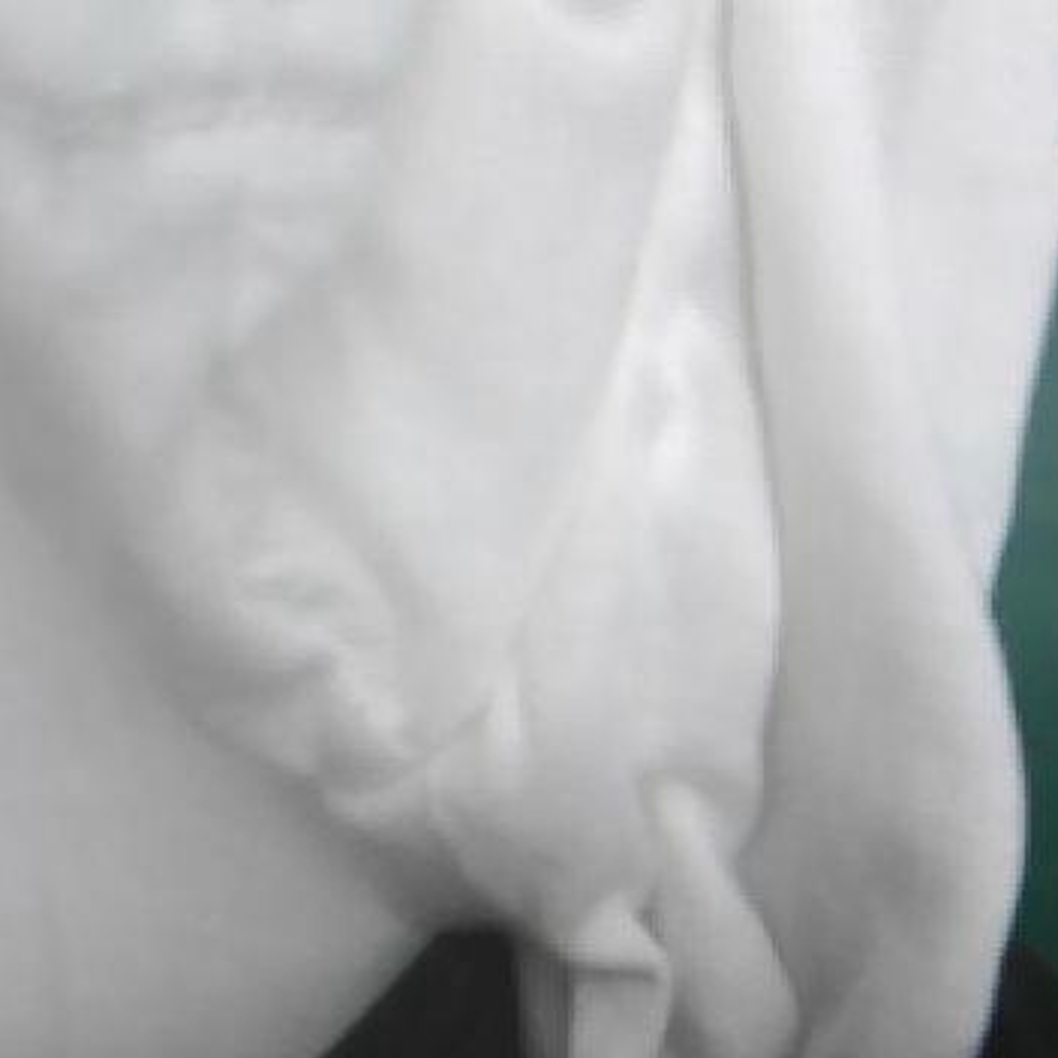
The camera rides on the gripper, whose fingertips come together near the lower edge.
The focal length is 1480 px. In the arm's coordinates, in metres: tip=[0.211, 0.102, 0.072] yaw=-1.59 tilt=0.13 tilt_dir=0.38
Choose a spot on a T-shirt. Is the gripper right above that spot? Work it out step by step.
T-shirt: pixel (205, 599)
Going straight down, the gripper lands at: (727, 1041)
Offset right in the picture ~ -0.037 m
Offset up in the picture ~ 0.039 m
Picture right, in the arm's axes = (cos(yaw), sin(yaw)) = (cos(-1.59), sin(-1.59)) = (-0.019, -1.000)
Picture up, in the arm's axes = (-sin(yaw), cos(yaw)) = (1.000, -0.019)
Move = offset right * picture right + offset up * picture up = -0.037 * (-0.019, -1.000) + 0.039 * (1.000, -0.019) = (0.040, 0.036) m
New position = tip + move = (0.211, 0.102) + (0.040, 0.036) = (0.251, 0.138) m
Distance to move = sqrt(0.040**2 + 0.036**2) = 0.054 m
Lined up (within 0.02 m)? 0.054 >= 0.02, so no
